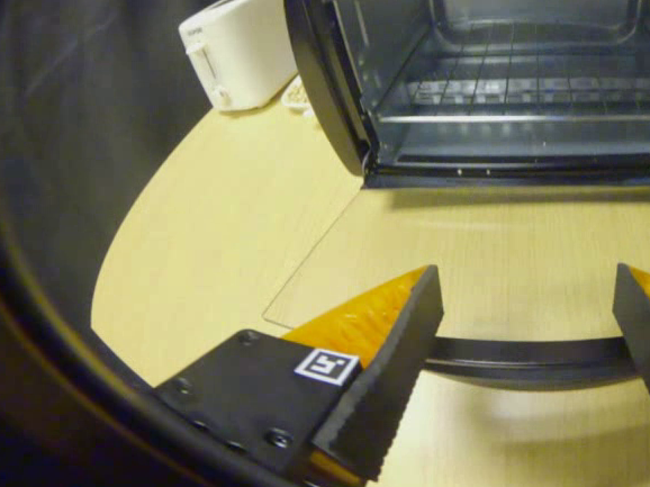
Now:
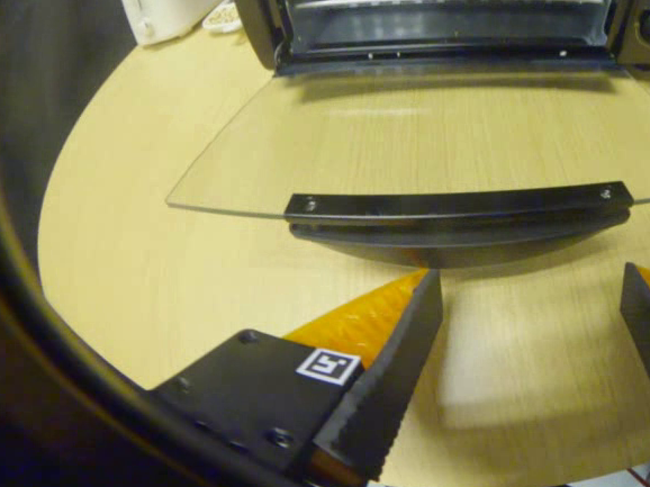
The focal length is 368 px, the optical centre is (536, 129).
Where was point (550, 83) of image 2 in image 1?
[640, 197]
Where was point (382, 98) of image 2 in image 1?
[472, 211]
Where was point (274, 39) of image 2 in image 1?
[360, 150]
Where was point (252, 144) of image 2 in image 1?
[339, 248]
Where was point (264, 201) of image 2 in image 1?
hidden
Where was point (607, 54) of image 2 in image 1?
out of view
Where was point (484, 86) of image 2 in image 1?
[575, 199]
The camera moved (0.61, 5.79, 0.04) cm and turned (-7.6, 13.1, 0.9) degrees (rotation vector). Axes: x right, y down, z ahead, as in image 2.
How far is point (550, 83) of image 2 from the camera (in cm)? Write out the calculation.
In image 1: (640, 197)
Lens distortion: too large to triangulate
Estimated depth ≈ 27.1 cm
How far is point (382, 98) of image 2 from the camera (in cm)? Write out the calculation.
In image 1: (472, 211)
Lens distortion: too large to triangulate
Estimated depth ≈ 23.5 cm
